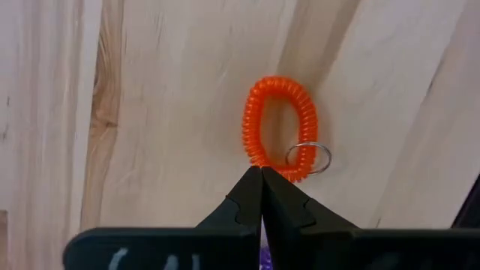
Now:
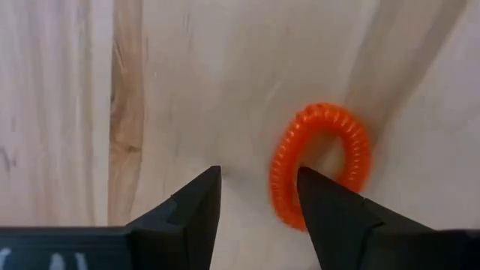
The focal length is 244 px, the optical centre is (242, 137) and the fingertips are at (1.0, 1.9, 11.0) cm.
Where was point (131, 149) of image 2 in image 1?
[109, 124]
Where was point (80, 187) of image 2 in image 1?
[61, 160]
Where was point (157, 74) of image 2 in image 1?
[133, 62]
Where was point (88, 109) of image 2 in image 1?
[74, 90]
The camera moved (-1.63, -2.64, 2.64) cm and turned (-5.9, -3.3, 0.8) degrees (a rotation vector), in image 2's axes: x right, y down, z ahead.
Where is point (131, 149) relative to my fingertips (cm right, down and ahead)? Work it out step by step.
Same point in image 1: (109, 124)
Lens distortion: small
With the camera's turn undone = (109, 124) rotated by (5.9, 3.3, -0.8) degrees = (125, 101)
Shift in y = 101 - 149 = -48 px
Pixels from centre = 101 - 137 = -36 px
Depth = (focal length · move down - pixels from centre · move ahead) / shift = (244 · (-2.64) - (-36) · 2.64) / (-48) = (-644.16 - (-95.04)) / (-48) = -549.12 / (-48) = 11.4 cm
Right of the camera = (x - centre x) · depth / focal length = (131 - 242) · 11.4 / 244 = -5.2 cm
Down from the camera = (y - centre y) · depth / focal length = (149 - 137) · 11.4 / 244 = 0.6 cm
Offset = (right, down, depth) - fingertips = (-5.2, 0.6, 11.4) - (1.0, 1.9, 11.0) = (-6.2, -1.3, 0.4) cm
Between the fingers? no
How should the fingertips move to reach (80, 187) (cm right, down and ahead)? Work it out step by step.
Same point in image 1: (61, 160)
Lens distortion: small
With the camera's turn undone = (61, 160) rotated by (5.9, 3.3, -0.8) degrees = (83, 137)
Shift in y = 137 - 187 = -50 px
Pixels from centre = 137 - 137 = 0 px
Depth = (focal length · move down - pixels from centre · move ahead) / shift = (244 · (-2.64) - 0 · 2.64) / (-50) = (-644.16 - 0) / (-50) = -644.16 / (-50) = 12.9 cm
Right of the camera = (x - centre x) · depth / focal length = (80 - 242) · 12.9 / 244 = -8.6 cm
Down from the camera = (y - centre y) · depth / focal length = (187 - 137) · 12.9 / 244 = 2.6 cm
Offset = (right, down, depth) - fingertips = (-8.6, 2.6, 12.9) - (1.0, 1.9, 11.0) = (-9.6, 0.7, 1.9) cm
Between the fingers? no
